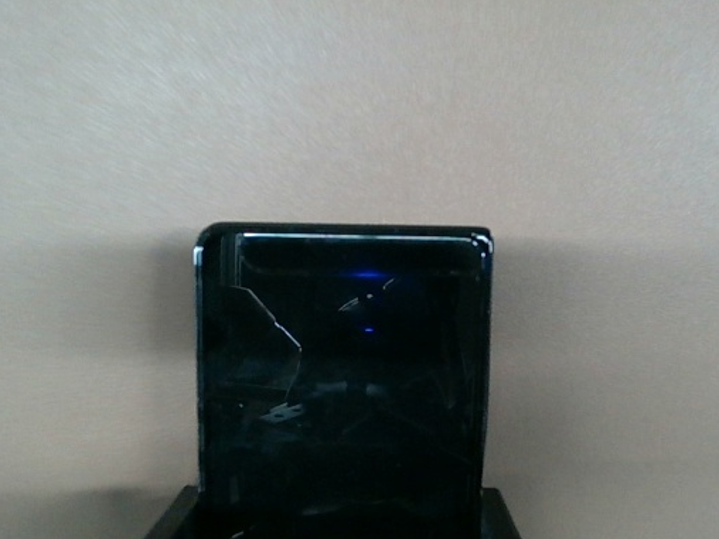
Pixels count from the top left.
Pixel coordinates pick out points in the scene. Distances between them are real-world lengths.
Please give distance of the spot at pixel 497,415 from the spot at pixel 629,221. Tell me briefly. About 7.0 cm, straight-line.
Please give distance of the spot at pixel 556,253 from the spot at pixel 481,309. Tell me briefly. About 4.8 cm, straight-line.
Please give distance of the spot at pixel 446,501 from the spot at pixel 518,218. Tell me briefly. About 7.9 cm, straight-line.
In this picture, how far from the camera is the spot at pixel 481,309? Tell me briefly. Approximately 12.4 cm.
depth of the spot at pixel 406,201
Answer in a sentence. That's 15.1 cm.
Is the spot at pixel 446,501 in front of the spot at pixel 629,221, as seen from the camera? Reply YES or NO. YES
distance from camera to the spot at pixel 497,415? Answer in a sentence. It's roughly 16.4 cm from the lens.
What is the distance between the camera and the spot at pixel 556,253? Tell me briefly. 15.9 cm.
